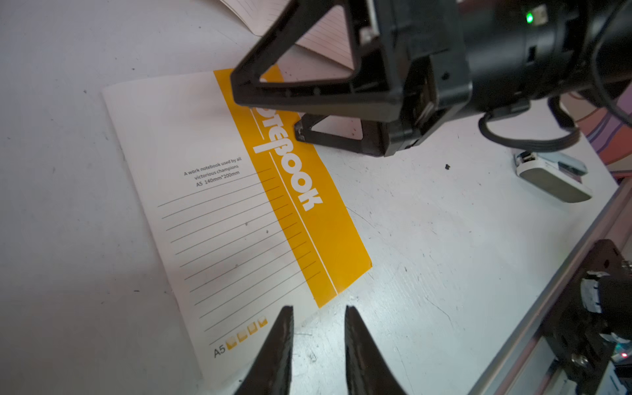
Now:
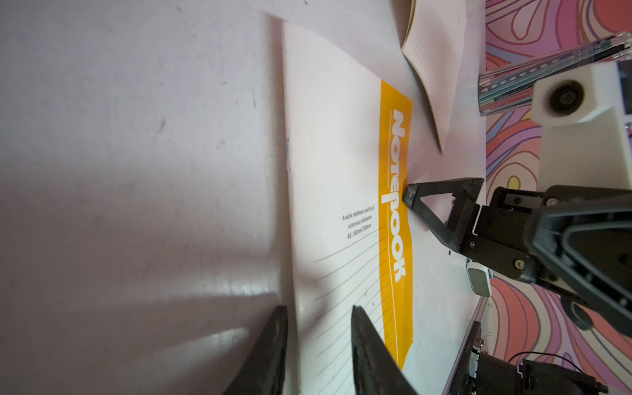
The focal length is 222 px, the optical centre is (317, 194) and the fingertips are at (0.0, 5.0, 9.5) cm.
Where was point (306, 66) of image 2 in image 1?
[126, 101]
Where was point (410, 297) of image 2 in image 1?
[344, 221]
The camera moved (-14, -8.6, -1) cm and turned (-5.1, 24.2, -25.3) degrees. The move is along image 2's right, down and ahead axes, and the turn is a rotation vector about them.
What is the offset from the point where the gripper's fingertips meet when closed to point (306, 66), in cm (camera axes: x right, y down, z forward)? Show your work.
Match in image 1: (126, 101)
Lens distortion: small
With the camera's turn undone = (126, 101) rotated by (5.1, -24.2, 25.3) degrees = (-43, -162)
Parallax in x = -43 - 306 = -349 px
Pixels from centre = -43 - 317 = -360 px
Depth = (focal length * move right - pixels from centre * move ahead) / parallax = (222 * (-14) - (-360) * (-1)) / (-349) = (-3108 - 360) / (-349) = -3468 / (-349) = 9.9 cm
Right of the camera ~ -0.5 cm
Down from the camera ~ -5.4 cm
Offset = (right, down, depth) - fingertips = (-0.5, -5.4, 9.9) - (0.0, 5.0, 9.5) = (-0.5, -10.4, 0.4) cm
Between the fingers? no
